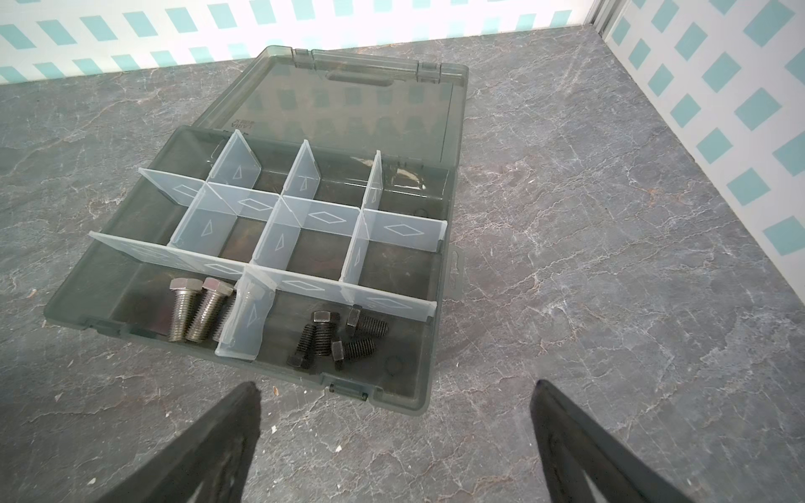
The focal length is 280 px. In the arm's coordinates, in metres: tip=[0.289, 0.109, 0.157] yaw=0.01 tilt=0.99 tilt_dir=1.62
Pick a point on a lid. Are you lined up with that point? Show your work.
Lid: at (359, 103)
Spot straight below the gripper: (400, 407)
Offset right in the image: about -0.053 m
Offset up in the image: about 0.335 m
Image right, in the arm's axes = (cos(yaw), sin(yaw)) = (cos(0.01), sin(0.01)) = (1.000, 0.010)
Image up, in the arm's axes = (-sin(yaw), cos(yaw)) = (-0.010, 1.000)
Move = offset right * image right + offset up * image up = -0.053 * (1.000, 0.010) + 0.335 * (-0.010, 1.000) = (-0.056, 0.334) m
Target = tip + move = (0.289, 0.109) + (-0.056, 0.334) = (0.233, 0.443) m
Length of the move = sqrt((-0.056)^2 + 0.334^2) = 0.339 m
Lined up (within 0.02 m)? 0.339 >= 0.02, so no
